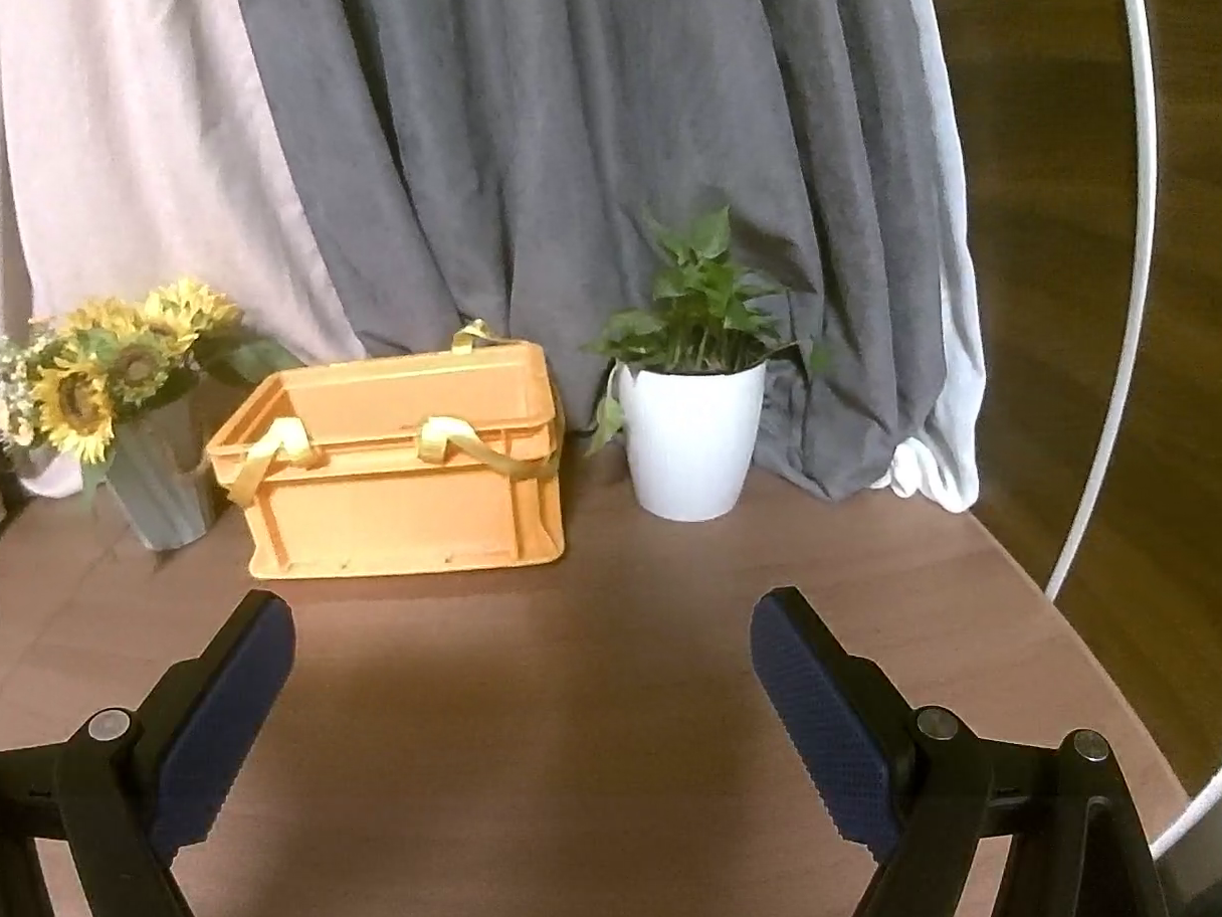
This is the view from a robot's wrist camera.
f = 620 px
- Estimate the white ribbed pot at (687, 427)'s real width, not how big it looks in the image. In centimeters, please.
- about 11.8 cm
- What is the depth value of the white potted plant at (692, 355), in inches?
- about 20.4 in
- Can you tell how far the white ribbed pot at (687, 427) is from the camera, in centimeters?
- about 51.1 cm
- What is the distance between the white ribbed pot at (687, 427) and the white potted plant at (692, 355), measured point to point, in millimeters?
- about 63 mm
